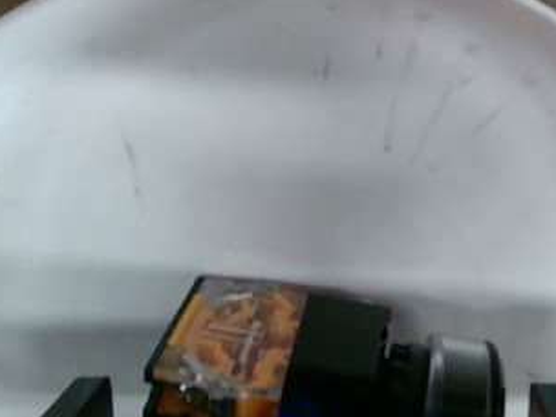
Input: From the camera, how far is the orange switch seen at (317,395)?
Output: 13.4 centimeters.
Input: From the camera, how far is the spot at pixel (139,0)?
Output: 12.7 centimeters.
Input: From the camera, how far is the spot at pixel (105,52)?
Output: 13.7 centimeters.
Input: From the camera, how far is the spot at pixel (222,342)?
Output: 14.2 centimeters.
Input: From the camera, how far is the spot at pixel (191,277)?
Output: 16.3 centimeters.
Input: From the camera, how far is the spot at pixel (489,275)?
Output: 15.9 centimeters.
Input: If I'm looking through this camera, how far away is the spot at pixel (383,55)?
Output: 13.7 centimeters.
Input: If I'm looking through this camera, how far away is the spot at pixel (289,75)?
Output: 14.0 centimeters.
